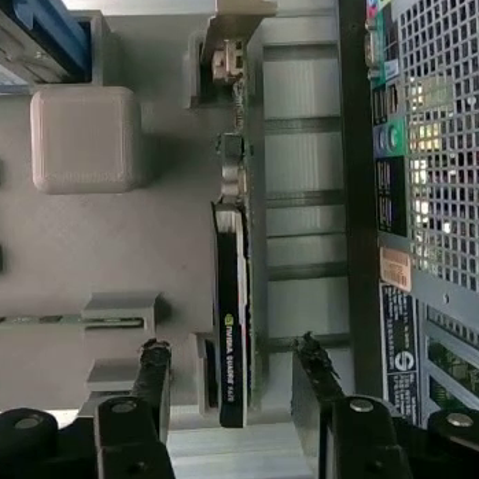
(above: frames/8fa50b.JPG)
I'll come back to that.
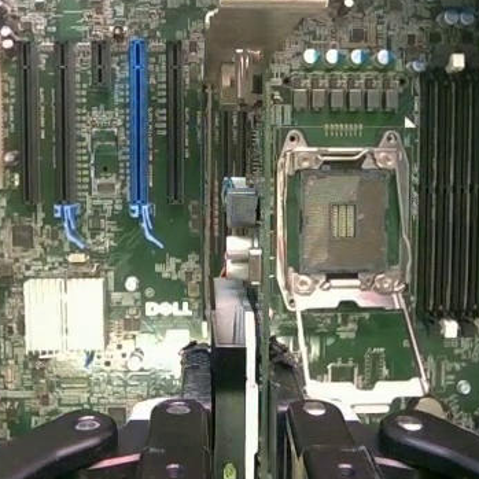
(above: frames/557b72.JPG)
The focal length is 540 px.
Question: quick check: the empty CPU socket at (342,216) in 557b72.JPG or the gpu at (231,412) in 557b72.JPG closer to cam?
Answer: gpu

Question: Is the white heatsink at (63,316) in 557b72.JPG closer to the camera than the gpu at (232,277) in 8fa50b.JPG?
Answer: no

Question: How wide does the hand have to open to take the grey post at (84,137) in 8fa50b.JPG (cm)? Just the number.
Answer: 3.0

